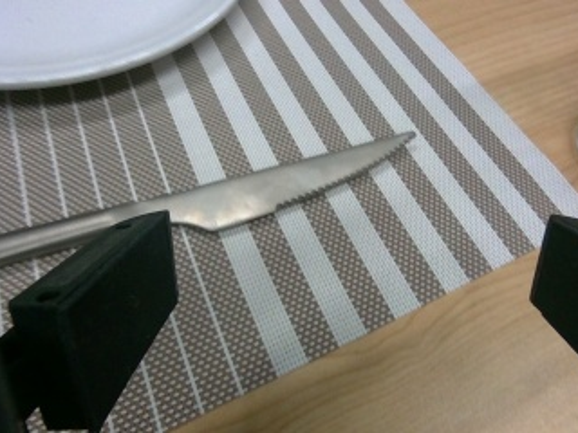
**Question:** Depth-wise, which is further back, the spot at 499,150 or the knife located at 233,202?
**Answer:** spot at 499,150

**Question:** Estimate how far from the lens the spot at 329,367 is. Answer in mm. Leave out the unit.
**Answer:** 129

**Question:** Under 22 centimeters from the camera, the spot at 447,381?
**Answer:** yes

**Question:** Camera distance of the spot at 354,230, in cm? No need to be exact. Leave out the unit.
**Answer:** 15

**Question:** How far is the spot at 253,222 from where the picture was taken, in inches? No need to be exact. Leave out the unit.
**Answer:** 6

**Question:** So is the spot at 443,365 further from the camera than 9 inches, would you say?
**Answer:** no

